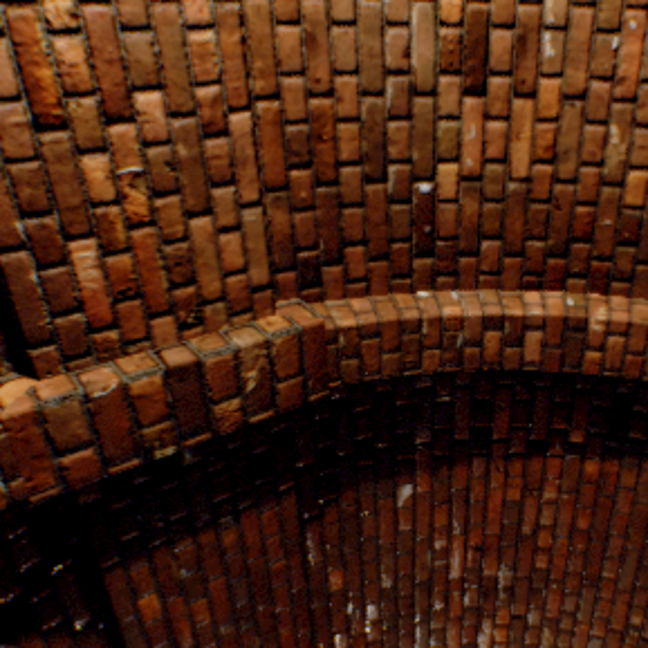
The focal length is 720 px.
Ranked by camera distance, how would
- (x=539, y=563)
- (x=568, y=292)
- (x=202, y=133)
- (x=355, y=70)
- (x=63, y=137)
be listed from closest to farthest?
(x=63, y=137) → (x=202, y=133) → (x=355, y=70) → (x=568, y=292) → (x=539, y=563)

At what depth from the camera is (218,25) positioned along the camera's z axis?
7.69 feet

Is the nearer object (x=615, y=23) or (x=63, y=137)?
(x=63, y=137)

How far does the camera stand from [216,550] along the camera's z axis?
3.11 m

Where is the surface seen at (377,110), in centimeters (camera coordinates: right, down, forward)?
(22, -76, 268)

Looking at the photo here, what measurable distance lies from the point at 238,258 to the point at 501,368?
1130 mm

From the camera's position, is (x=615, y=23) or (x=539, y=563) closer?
(x=615, y=23)

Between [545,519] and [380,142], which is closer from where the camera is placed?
[380,142]

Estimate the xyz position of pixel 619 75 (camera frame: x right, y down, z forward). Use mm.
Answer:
(1082, -908, 2522)

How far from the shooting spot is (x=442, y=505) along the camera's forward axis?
11.7 ft

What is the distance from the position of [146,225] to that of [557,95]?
151 centimetres

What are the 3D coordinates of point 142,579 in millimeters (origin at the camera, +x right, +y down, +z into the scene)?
(-688, 1019, 2979)

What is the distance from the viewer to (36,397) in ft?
7.89

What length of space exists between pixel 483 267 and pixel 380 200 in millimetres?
517

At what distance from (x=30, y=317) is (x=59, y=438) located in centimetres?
38

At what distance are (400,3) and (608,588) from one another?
302 centimetres

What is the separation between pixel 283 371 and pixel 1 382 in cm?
88

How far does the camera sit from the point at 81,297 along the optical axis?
245 centimetres

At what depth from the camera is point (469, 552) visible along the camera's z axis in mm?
3705

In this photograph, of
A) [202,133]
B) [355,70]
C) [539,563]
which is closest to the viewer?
[202,133]

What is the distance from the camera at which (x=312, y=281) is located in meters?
2.93

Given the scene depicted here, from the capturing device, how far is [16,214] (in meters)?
2.28

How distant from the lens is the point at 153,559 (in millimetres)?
2970
